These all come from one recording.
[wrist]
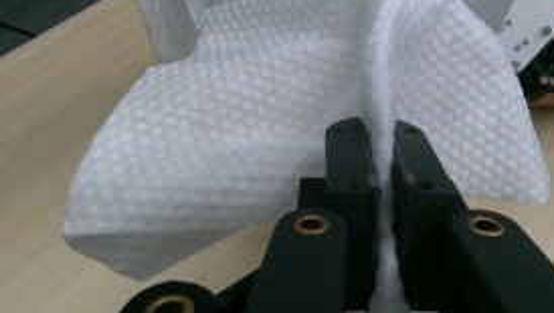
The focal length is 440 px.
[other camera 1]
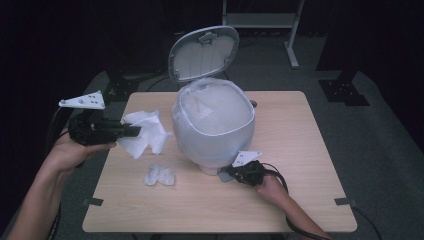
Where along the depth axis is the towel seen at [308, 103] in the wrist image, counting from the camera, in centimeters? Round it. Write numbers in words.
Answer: fourteen centimetres
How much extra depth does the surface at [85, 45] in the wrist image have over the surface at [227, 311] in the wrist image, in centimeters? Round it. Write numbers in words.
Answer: forty-five centimetres
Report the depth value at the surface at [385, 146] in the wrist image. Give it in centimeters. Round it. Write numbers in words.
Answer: ten centimetres
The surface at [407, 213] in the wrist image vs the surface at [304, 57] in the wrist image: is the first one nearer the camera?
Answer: yep
